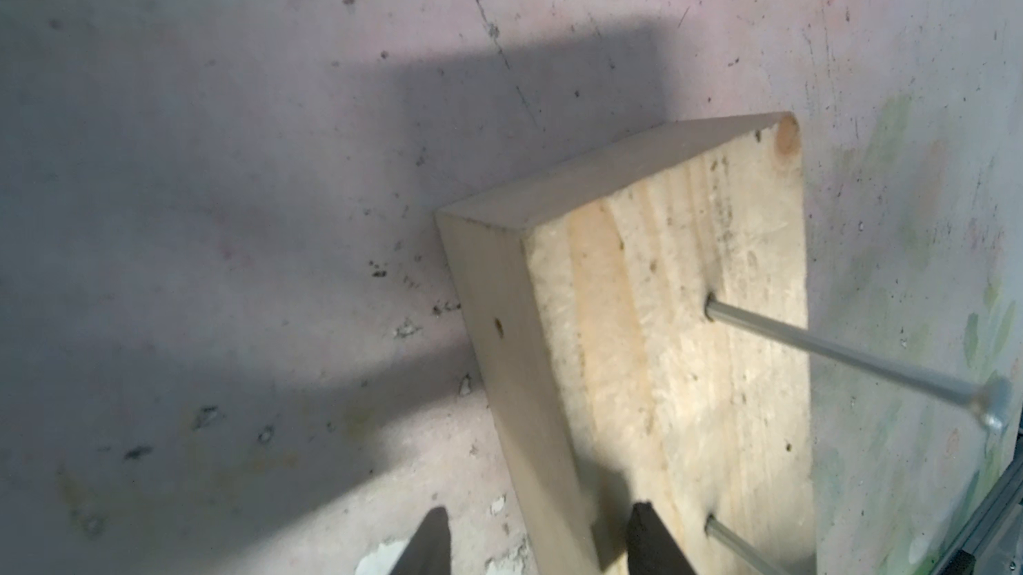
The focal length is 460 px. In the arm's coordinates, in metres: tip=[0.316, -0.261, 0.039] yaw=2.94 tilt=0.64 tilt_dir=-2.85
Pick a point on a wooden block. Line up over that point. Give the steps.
Wooden block: at (646, 404)
Spot straight below the gripper: (475, 445)
Gap right in the image ≈ 0.019 m
Gap up in the image ≈ 0.022 m
Image right, in the arm's axes = (cos(yaw), sin(yaw)) = (cos(2.94), sin(2.94)) = (-0.980, 0.200)
Image up, in the arm's axes = (-sin(yaw), cos(yaw)) = (-0.200, -0.980)
Move = gap right × image right + gap up × image up = 0.019 × (-0.980, 0.200) + 0.022 × (-0.200, -0.980) = (-0.023, -0.018) m
New position = tip + move = (0.316, -0.261) + (-0.023, -0.018) = (0.293, -0.279) m
Distance to move = √((-0.023)² + (-0.018)²) = 0.029 m
Lined up already (within 0.02 m)? 0.029 ≥ 0.02, so no
